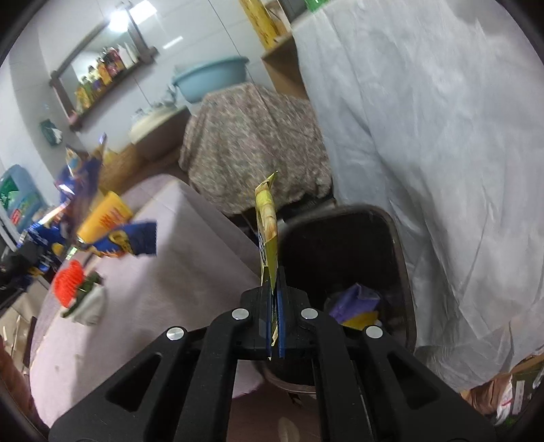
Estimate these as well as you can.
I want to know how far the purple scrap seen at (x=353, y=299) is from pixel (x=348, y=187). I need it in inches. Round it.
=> I'd say 11 inches.
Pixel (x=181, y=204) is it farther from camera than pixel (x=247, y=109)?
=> no
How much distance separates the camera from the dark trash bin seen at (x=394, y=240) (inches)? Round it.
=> That's 11 inches.
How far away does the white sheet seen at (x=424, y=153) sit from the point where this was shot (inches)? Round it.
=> It's about 7 inches away.
